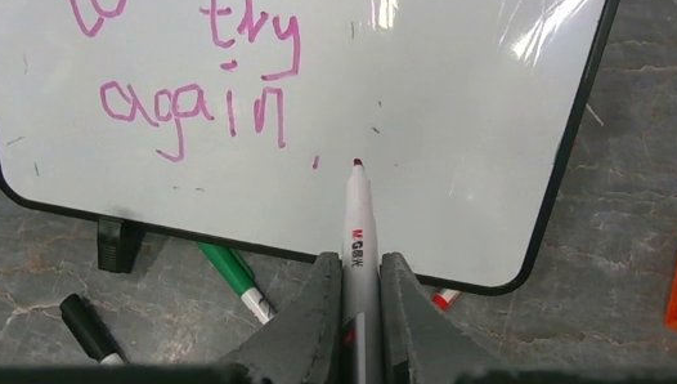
How far does the camera sit from the spot at (669, 237), in meters?
approx. 0.328 meters
Is it more than 0.9 meters from the camera to the spot at (663, 49)?
no
How far is the spot at (597, 159) from me, looking through this camera, in meters?
approx. 0.348 meters
